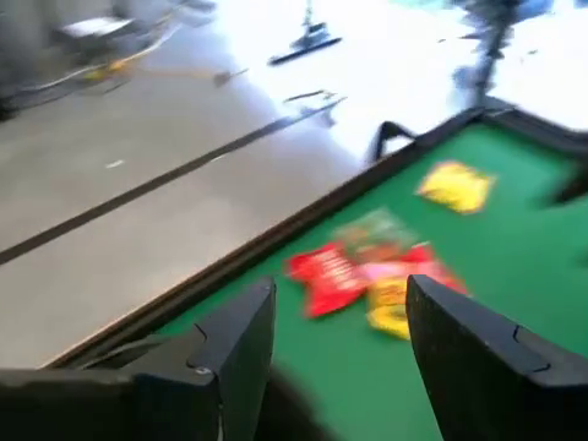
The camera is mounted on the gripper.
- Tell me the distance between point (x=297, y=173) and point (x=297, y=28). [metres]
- About 1.875 metres apart.
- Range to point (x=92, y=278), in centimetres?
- I'd say 146.5 centimetres.
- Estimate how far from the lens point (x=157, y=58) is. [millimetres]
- Depth: 2878 millimetres.
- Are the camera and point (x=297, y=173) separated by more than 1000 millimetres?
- yes
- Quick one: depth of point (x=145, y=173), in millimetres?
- Roughly 1929 millimetres.
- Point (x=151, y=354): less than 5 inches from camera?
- yes
